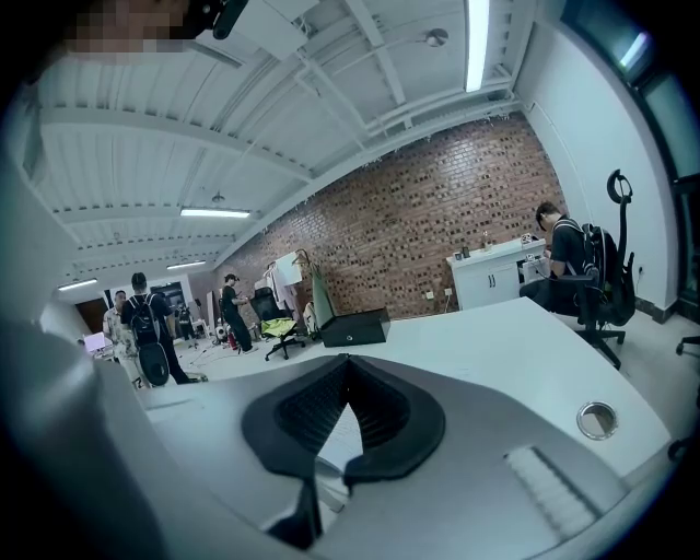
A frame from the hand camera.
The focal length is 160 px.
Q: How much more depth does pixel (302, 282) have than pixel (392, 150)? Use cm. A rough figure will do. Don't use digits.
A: One hundred six centimetres
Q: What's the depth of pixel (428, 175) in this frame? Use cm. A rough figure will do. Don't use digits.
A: One hundred seventy-seven centimetres
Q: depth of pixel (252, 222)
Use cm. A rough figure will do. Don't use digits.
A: Three hundred forty centimetres
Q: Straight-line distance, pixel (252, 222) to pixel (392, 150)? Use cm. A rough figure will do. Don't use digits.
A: Three hundred twenty-five centimetres
